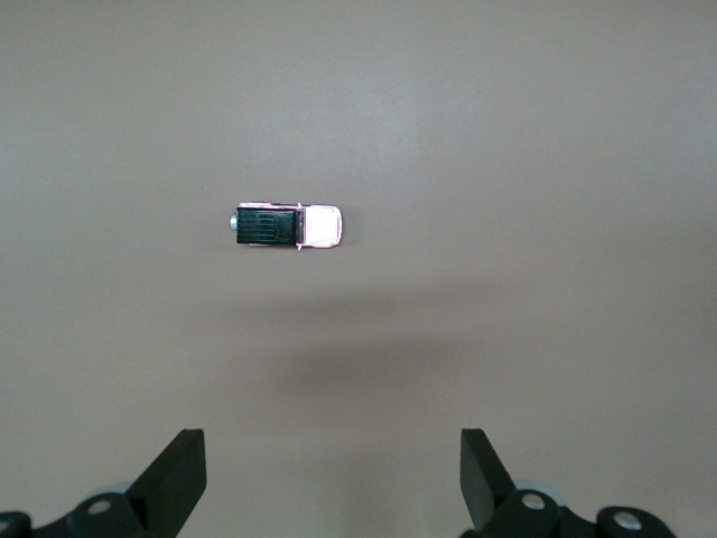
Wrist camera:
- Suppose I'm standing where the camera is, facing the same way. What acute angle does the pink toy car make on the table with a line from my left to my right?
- 3 deg
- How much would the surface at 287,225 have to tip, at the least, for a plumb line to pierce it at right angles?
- 8 deg
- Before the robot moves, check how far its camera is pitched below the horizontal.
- 81 deg
